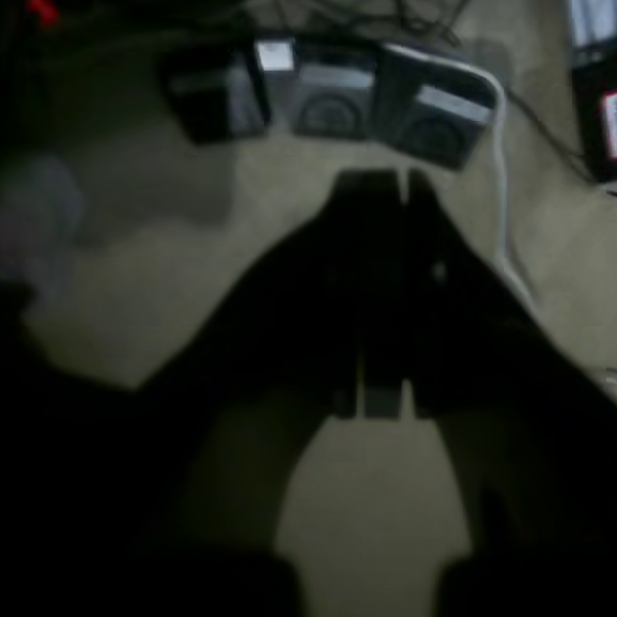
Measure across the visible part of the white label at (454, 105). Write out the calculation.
True size ≈ 8.6 cm
Edge pixels: (419, 92), (489, 118)
Apparent size = √((489 − 419)² + (118 − 92)²) = 75 px
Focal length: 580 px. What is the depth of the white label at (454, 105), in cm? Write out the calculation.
Distance from the camera = focal length × true size ÷ apparent size = 580 × 8.6 ÷ 75 = 66.5 cm
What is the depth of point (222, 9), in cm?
63.2
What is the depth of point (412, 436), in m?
0.866
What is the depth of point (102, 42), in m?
0.618
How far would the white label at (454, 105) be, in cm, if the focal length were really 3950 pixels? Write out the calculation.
Distance from the camera = focal length × true size ÷ apparent size = 3950 × 8.6 ÷ 75 = 452.9 cm
